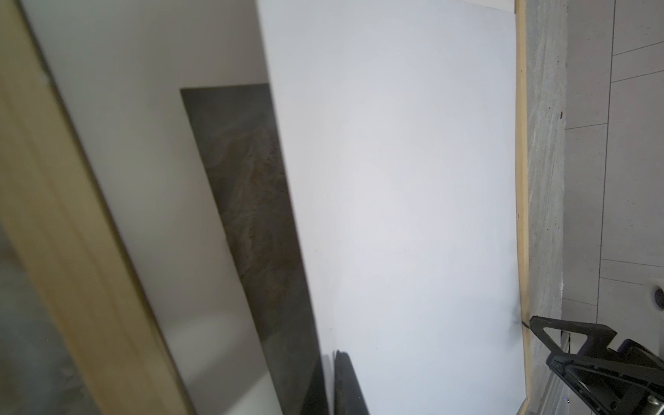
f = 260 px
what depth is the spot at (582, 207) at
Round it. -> Approx. 51 centimetres.
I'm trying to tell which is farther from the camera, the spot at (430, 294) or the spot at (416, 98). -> The spot at (430, 294).
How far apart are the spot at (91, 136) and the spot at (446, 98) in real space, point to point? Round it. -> Approx. 16 centimetres.
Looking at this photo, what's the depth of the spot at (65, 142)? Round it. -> Approx. 6 centimetres.
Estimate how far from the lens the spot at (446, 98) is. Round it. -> Approx. 15 centimetres.
